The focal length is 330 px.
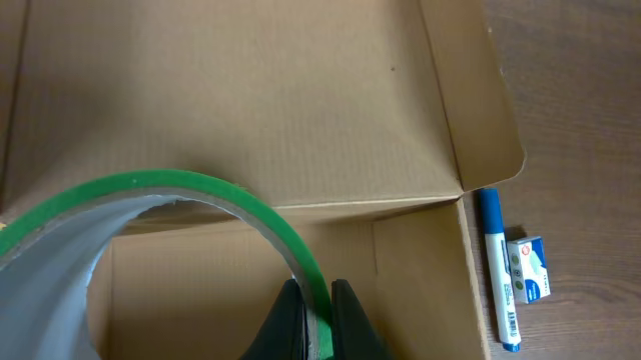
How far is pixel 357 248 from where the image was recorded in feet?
0.793

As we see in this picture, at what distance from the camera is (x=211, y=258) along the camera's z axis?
0.632 ft

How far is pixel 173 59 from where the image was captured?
5.07 inches

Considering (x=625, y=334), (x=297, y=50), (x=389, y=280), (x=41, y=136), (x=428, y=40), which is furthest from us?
(x=625, y=334)

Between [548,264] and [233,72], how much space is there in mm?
329

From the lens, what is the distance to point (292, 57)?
0.144 metres

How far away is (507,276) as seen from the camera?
272mm

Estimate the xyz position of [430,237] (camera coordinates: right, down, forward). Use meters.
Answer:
(0.063, 0.033, 0.189)

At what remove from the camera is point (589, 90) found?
34.1 centimetres

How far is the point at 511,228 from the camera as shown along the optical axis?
29.6 centimetres

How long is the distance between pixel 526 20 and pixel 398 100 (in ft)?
0.875

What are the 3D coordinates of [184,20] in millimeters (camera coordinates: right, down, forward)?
(-56, -65, 132)

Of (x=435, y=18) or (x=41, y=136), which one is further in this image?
(x=435, y=18)

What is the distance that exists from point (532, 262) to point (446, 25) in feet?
0.732

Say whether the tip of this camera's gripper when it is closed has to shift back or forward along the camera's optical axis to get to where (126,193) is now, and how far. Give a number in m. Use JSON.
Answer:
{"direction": "back", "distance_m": 0.021}

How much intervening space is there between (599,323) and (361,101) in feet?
1.164

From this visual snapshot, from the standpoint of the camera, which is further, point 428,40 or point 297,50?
point 428,40

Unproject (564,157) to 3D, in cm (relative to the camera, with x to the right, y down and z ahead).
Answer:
(24.4, -2.3, 32.3)

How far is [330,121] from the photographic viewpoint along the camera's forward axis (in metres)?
0.146

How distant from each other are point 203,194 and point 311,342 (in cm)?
4.5

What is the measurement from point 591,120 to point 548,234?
0.447 feet

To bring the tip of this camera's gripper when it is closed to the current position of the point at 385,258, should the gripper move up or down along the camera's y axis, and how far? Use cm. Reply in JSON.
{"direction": "down", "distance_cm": 2.2}

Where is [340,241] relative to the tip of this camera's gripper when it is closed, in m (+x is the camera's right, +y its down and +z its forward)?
(0.015, 0.011, 0.144)

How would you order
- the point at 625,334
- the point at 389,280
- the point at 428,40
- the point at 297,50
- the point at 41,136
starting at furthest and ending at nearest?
1. the point at 625,334
2. the point at 389,280
3. the point at 428,40
4. the point at 297,50
5. the point at 41,136

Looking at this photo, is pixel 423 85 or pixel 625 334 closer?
pixel 423 85

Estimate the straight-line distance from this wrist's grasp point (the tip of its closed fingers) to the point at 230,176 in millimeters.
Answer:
63

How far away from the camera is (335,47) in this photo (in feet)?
0.492
